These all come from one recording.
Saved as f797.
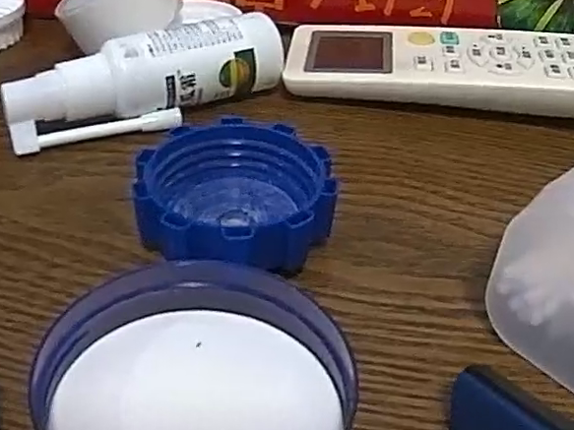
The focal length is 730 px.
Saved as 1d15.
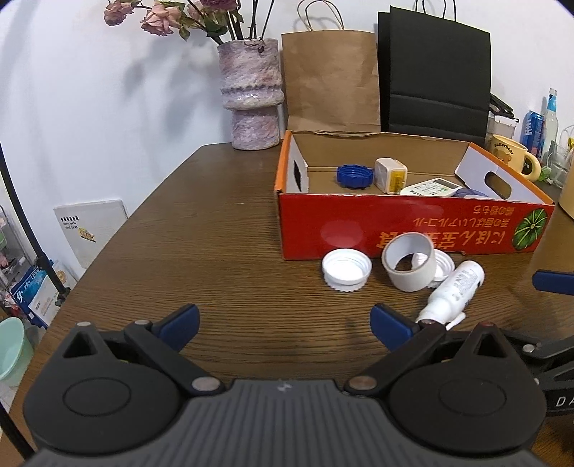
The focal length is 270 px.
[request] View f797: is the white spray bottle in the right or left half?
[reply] left
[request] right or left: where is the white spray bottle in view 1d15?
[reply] right
